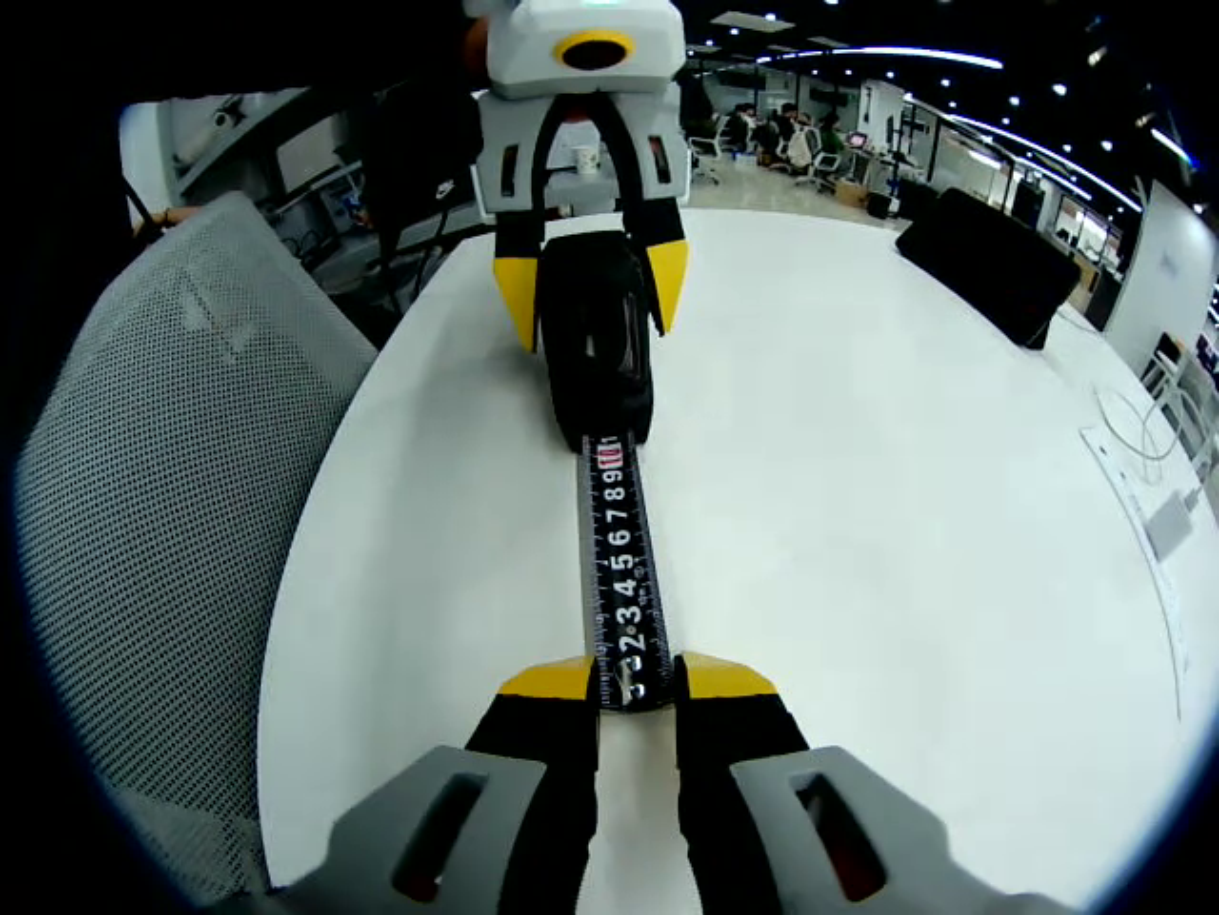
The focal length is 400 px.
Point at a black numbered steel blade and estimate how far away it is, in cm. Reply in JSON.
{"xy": [623, 595], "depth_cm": 13.4}
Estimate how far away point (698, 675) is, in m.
0.087
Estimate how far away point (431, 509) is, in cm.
17.2
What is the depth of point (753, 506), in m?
0.164
